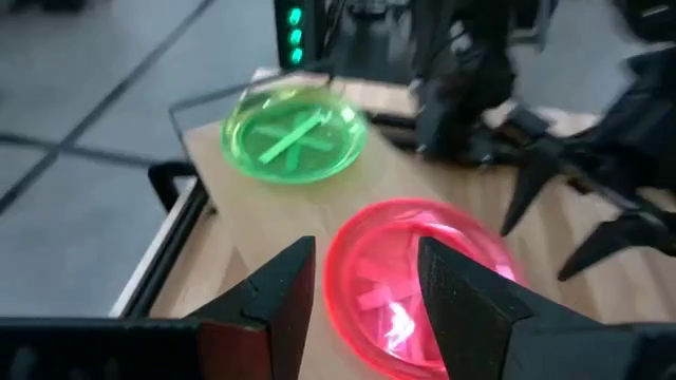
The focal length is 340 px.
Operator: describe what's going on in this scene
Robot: a black gripper is held over a light wooden surface with two round, see-through plastic dishes on it, one pinkish red and one green. another dark robotic arm with pointed fingers reaches in from the right, and the background is blurry with a grey floor. a dark device with green lights sits near the top.
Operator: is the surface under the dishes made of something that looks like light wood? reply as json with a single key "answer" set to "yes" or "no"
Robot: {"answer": "yes"}
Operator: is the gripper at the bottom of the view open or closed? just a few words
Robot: it's open
Operator: Checking alignment with the green plate near (294, 135): does the arm go left or right?
Robot: For the green plate near (294, 135), it's left.
